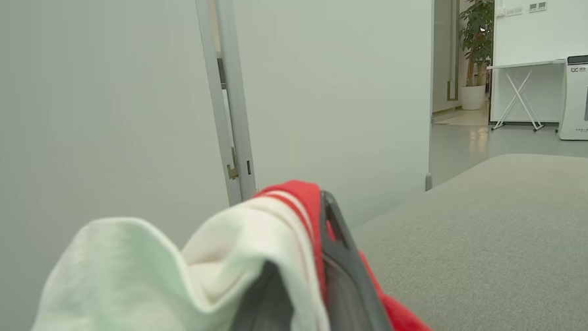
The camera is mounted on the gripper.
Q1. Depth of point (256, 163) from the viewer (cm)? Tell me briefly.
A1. Point (256, 163) sits 80.3 cm from the camera.

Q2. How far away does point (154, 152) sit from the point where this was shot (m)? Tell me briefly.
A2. The distance between the lens and point (154, 152) is 0.639 m.

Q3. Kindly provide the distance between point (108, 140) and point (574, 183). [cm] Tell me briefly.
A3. distance from point (108, 140) to point (574, 183) is roughly 104.0 cm

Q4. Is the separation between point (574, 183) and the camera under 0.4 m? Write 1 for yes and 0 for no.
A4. 0

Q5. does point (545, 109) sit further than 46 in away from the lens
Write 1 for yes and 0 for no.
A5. 1

